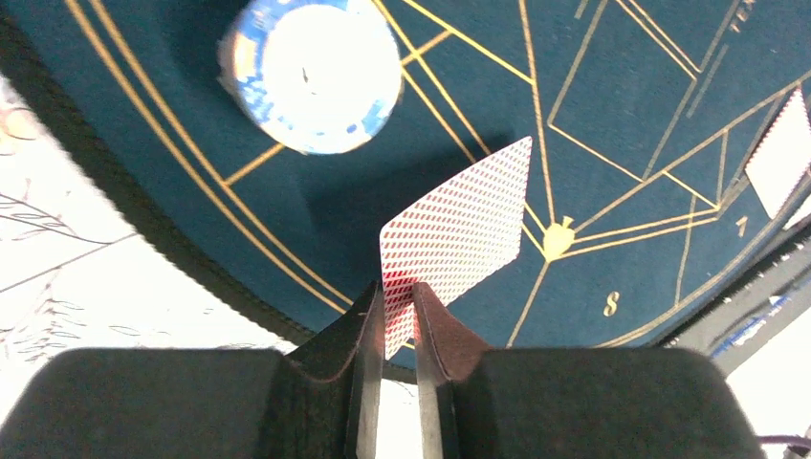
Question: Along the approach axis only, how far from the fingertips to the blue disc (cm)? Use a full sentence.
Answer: The forward offset of the blue disc from the gripper's fingertips along the approach axis is 1.0 cm.

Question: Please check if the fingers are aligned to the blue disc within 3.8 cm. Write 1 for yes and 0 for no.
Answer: 0

